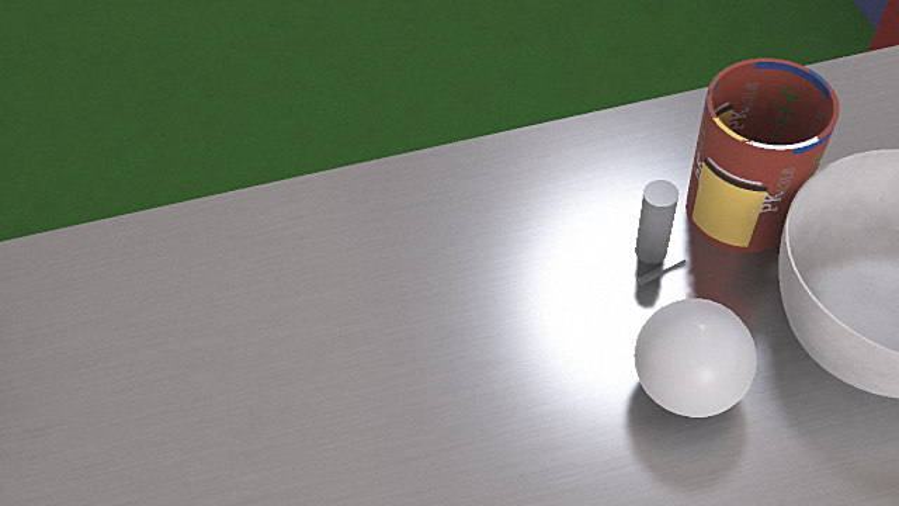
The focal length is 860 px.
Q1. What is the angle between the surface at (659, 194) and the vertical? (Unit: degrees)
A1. About 90 deg

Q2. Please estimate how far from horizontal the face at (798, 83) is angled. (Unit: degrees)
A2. About 90 deg

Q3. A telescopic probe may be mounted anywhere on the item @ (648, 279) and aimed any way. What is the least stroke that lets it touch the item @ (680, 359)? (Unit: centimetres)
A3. About 5 centimetres

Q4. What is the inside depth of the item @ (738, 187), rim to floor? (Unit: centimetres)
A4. About 10 centimetres

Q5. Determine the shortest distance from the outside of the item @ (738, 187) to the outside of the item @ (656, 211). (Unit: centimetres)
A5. About 2 centimetres

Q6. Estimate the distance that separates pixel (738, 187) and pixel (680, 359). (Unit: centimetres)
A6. About 12 centimetres

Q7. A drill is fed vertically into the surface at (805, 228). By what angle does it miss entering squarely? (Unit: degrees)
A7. About 74 deg

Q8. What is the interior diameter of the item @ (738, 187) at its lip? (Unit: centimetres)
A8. About 7 centimetres

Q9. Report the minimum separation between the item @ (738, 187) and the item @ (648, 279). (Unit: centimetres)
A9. About 2 centimetres

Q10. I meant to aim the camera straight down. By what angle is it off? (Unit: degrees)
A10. About 36 deg

